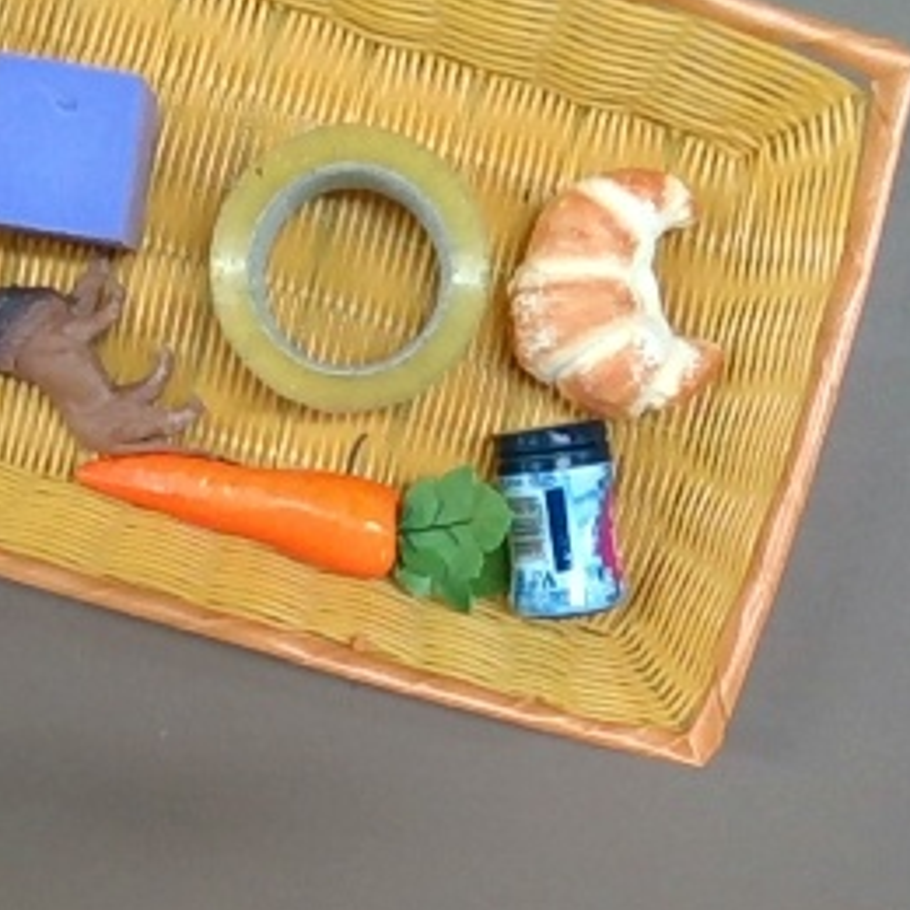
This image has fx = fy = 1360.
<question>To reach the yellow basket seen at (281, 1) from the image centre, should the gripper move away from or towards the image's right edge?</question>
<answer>Away from</answer>
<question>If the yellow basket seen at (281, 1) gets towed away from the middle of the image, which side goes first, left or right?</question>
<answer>Left</answer>
